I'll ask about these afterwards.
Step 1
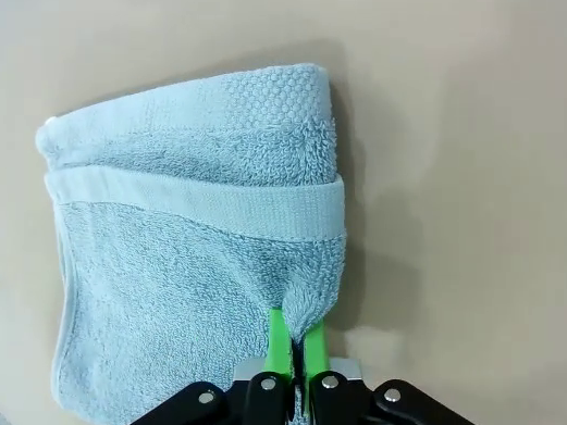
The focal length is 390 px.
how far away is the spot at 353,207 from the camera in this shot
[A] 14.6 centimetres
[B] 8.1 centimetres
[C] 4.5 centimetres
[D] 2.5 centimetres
A
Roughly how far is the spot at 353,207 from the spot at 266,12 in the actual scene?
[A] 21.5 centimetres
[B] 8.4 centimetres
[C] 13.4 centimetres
B
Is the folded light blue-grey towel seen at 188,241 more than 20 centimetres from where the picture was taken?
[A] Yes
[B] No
B
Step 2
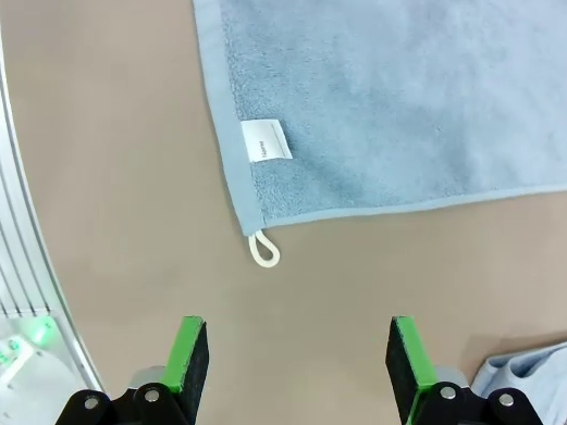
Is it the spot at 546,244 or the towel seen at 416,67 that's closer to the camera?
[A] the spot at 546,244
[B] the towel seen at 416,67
B
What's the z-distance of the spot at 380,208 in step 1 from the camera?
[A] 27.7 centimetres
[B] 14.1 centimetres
B
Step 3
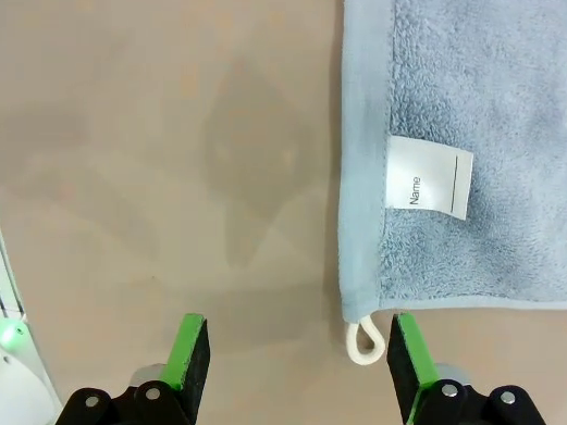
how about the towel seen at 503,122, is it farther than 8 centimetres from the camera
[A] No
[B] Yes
B
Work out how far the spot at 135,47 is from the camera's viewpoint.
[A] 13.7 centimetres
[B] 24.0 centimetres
A
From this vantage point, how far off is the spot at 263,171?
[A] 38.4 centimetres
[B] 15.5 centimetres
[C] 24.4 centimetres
B
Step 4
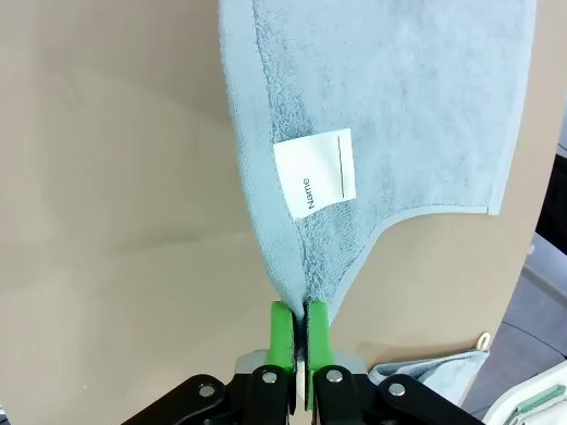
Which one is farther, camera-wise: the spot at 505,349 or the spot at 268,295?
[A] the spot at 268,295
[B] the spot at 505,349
B
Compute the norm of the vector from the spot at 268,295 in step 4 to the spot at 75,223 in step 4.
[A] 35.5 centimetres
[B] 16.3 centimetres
B
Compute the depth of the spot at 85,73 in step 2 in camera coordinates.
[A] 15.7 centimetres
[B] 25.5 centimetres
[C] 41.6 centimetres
B
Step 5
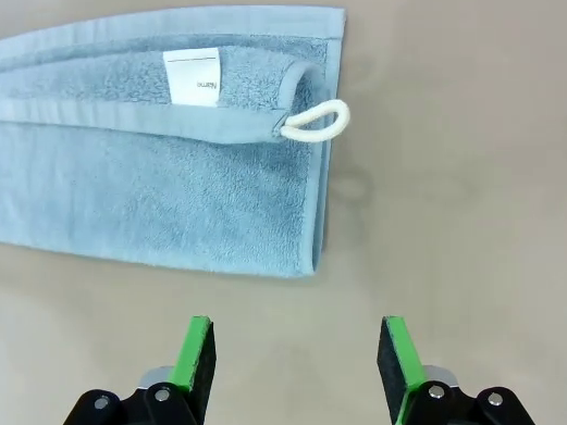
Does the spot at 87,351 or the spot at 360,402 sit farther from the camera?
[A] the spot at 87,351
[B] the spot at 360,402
A
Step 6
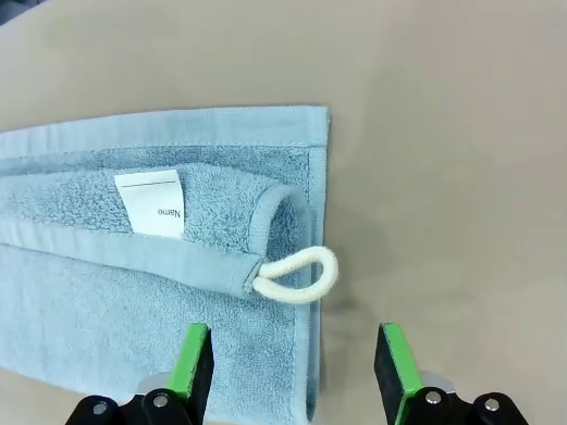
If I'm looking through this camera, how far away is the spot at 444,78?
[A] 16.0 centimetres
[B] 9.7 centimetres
A
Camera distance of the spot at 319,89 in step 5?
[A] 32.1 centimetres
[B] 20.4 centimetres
B
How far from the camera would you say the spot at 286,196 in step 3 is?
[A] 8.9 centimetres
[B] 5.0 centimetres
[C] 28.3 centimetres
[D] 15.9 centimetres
D
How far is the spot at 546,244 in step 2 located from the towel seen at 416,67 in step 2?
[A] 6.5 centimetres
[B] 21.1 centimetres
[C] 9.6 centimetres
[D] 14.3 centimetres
B
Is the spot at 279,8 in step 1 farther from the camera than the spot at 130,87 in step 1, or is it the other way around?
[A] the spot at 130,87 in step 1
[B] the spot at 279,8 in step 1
A
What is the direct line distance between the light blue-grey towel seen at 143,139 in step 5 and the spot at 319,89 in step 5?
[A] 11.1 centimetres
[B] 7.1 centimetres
A
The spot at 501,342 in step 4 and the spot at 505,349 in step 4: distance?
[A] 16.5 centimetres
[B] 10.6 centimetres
B
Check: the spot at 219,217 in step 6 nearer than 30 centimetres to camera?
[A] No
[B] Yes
B
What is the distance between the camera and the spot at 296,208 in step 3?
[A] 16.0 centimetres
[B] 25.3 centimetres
A
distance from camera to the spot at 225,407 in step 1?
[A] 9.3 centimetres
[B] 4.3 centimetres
A
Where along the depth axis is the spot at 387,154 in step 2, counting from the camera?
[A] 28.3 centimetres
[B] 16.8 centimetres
A
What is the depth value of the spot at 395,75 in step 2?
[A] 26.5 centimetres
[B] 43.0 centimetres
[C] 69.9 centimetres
A
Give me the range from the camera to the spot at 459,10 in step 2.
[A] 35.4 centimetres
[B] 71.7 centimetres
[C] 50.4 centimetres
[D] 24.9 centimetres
D
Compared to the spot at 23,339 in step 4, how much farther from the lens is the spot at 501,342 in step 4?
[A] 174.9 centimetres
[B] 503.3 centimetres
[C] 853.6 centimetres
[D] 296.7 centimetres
A
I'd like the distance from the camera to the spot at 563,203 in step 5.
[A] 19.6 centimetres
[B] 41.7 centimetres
A
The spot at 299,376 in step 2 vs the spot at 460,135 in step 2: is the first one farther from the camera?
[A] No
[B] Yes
B
